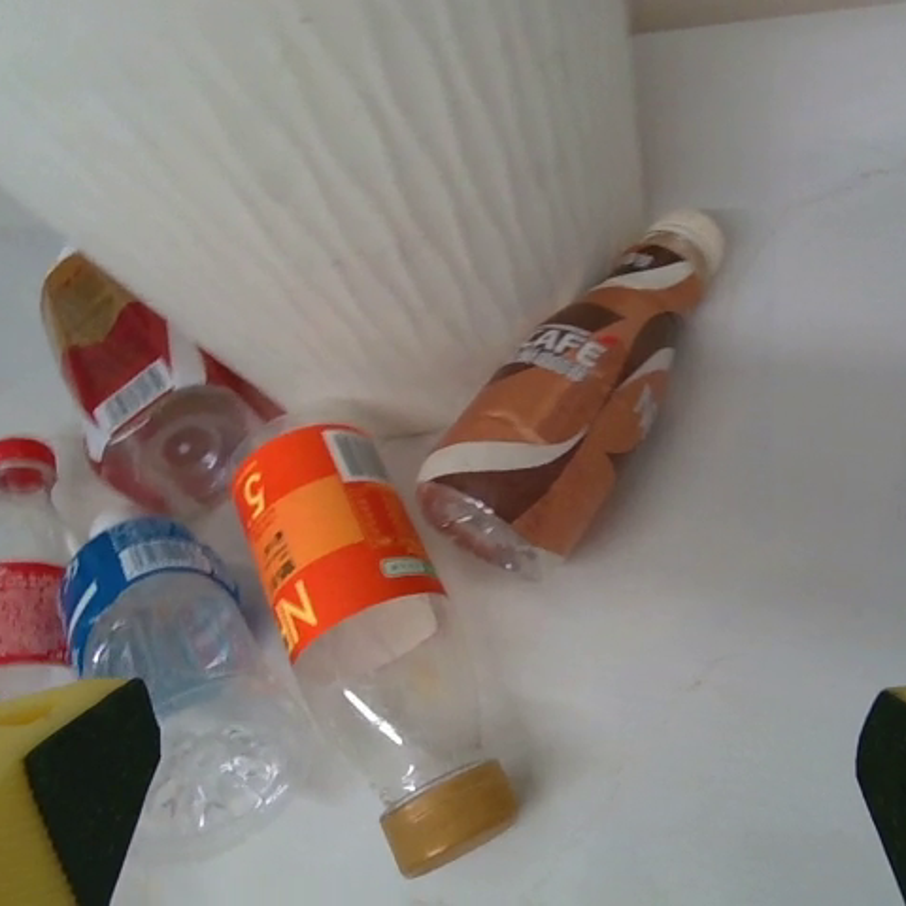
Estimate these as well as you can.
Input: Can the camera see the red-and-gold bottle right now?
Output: yep
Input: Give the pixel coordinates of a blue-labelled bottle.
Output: x=151, y=604
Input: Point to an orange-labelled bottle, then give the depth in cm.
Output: x=340, y=538, 24.5 centimetres
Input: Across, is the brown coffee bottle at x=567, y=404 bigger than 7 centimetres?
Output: nope
